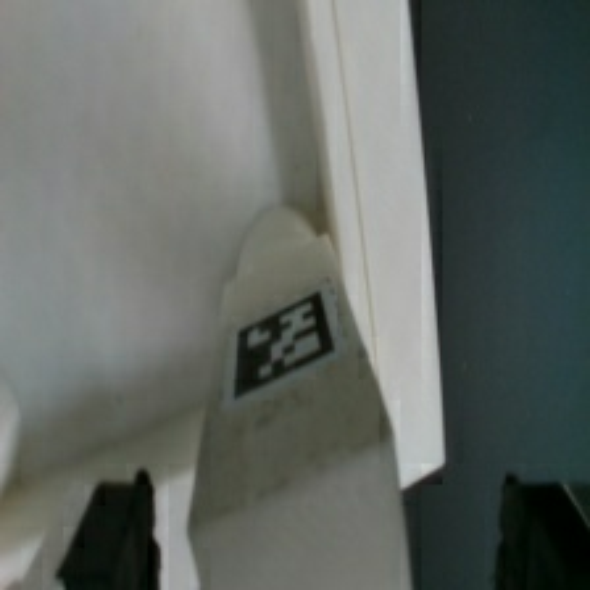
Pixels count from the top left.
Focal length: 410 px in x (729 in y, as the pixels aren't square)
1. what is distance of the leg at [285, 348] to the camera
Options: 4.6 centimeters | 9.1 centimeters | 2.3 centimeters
9.1 centimeters
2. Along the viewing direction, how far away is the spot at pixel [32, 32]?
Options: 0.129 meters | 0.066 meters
0.129 meters
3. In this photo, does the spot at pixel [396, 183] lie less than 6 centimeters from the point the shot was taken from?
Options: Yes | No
No
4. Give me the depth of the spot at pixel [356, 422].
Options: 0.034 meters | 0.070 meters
0.070 meters
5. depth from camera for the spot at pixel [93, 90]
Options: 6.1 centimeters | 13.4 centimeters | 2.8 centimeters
13.4 centimeters
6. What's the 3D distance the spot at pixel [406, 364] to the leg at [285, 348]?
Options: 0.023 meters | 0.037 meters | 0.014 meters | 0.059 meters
0.059 meters
